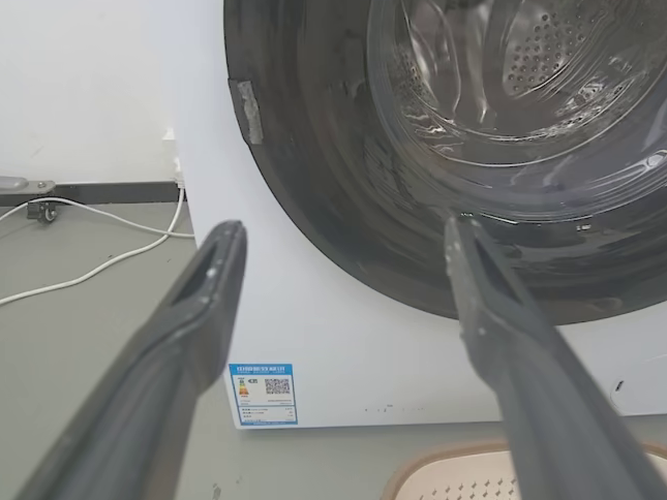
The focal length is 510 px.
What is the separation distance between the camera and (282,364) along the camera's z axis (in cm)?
56.7

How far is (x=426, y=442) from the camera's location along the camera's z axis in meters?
0.646

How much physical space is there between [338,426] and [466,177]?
39.2cm

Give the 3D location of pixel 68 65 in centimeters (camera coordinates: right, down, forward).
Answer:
(-50.4, -35.2, 95.5)

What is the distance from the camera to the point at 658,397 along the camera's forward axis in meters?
0.611

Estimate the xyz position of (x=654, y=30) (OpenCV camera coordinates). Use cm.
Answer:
(26.0, -17.7, 38.0)

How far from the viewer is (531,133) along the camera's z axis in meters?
0.436

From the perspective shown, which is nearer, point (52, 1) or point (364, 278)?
point (364, 278)

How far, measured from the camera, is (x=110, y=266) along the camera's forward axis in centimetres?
98.8

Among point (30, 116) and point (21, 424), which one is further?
point (30, 116)

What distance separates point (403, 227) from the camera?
0.428 m

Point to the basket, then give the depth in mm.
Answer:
[444,491], 500 mm

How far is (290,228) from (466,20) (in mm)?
227

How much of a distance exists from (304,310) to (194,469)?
10.97 inches

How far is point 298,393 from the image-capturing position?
1.970 ft

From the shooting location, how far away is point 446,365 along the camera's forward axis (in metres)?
0.569

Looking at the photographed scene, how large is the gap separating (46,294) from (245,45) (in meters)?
0.784

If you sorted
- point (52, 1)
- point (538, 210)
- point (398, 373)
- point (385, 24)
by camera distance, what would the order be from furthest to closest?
1. point (52, 1)
2. point (398, 373)
3. point (538, 210)
4. point (385, 24)
